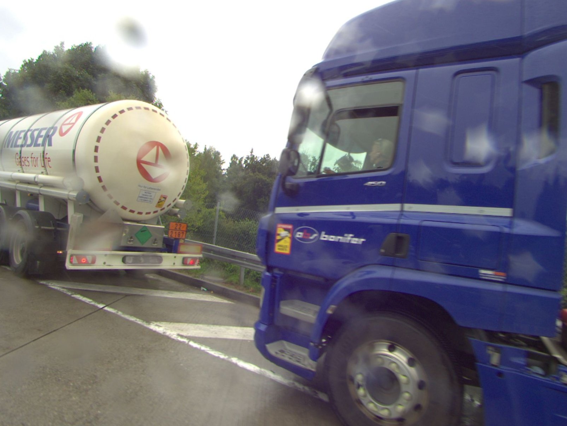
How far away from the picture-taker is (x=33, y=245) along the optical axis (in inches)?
225

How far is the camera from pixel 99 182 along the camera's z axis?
5.59 meters

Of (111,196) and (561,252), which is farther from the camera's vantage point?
(111,196)

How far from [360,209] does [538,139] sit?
47.3 inches

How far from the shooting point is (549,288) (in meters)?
2.05

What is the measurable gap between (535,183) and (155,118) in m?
5.69

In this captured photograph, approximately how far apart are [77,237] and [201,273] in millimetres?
3681

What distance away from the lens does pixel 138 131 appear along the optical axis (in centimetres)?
585

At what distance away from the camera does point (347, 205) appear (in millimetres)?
2699

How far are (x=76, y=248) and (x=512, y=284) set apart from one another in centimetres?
523

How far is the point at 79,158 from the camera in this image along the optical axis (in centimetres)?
552

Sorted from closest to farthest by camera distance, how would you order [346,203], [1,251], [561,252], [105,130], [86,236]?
[561,252]
[346,203]
[86,236]
[105,130]
[1,251]

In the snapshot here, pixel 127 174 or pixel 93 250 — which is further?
pixel 127 174

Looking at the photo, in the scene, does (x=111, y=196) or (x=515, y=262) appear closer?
(x=515, y=262)

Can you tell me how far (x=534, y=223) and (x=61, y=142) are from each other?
6314mm

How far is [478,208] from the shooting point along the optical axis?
7.49 ft

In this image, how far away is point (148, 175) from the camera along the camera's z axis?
6.00 meters

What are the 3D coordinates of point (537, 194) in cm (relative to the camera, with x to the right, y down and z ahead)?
(158, -11, 218)

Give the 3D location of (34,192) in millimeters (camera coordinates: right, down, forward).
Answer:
(-4608, -354, 6498)

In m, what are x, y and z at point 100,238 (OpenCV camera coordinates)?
(-2.75, 0.37, 5.25)

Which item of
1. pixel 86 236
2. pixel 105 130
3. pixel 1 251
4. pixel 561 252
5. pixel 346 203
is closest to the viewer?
pixel 561 252

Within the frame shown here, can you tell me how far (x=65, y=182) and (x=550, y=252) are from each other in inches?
240

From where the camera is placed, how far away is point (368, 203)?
2655 mm
